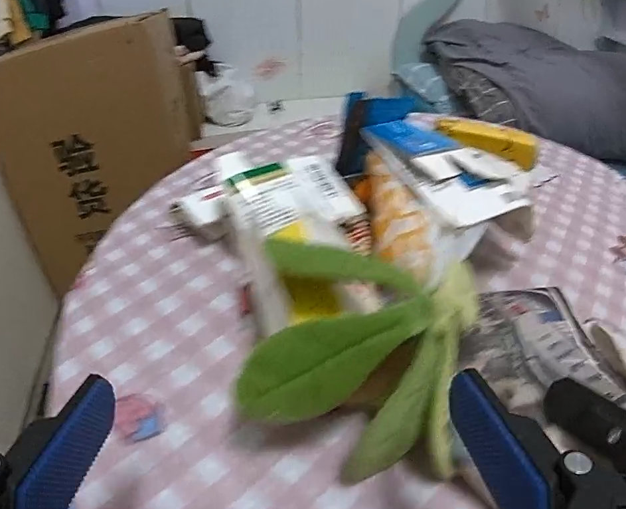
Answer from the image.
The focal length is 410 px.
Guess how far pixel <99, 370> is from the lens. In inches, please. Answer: Its depth is about 7.4 inches.
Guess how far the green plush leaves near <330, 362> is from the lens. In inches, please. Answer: Its depth is about 5.4 inches.
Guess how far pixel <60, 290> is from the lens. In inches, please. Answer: Its depth is about 40.1 inches.
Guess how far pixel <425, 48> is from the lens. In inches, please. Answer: Its depth is about 55.4 inches.
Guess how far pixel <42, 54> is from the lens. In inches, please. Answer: Its depth is about 25.0 inches.
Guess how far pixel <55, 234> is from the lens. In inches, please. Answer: Its depth is about 35.7 inches.
